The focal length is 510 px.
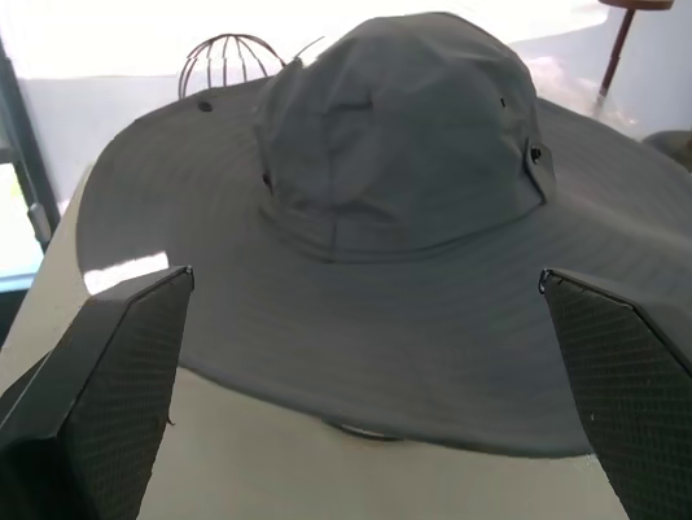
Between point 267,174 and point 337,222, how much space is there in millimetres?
35

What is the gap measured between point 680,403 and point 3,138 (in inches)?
41.53

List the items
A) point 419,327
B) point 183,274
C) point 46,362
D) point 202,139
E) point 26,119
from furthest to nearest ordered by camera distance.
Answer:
point 26,119
point 202,139
point 419,327
point 183,274
point 46,362

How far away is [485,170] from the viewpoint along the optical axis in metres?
0.19

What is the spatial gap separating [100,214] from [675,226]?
0.716ft

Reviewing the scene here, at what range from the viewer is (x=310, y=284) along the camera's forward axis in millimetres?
176

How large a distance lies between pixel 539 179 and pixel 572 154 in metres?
0.03

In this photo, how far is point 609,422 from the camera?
84mm

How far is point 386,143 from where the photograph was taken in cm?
17.2

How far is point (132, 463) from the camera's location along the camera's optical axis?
0.07m

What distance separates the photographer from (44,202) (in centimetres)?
93.5

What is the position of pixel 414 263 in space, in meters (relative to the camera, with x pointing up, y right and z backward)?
(-0.001, 0.024, -0.182)

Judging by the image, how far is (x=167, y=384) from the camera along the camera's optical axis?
0.286ft

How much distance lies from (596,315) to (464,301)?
3.41 inches

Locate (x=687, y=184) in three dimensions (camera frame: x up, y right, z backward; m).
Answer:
(0.031, 0.139, -0.213)

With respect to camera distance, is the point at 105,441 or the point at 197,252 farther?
the point at 197,252

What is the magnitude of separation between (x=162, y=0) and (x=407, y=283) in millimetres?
787

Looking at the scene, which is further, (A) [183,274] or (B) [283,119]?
(B) [283,119]

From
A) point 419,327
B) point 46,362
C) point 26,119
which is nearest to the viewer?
point 46,362

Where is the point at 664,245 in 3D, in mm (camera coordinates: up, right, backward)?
(5, 114, -188)

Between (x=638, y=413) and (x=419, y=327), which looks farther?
(x=419, y=327)

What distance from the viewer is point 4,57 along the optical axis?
79.0 cm

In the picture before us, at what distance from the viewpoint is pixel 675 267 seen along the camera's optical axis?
0.616 feet
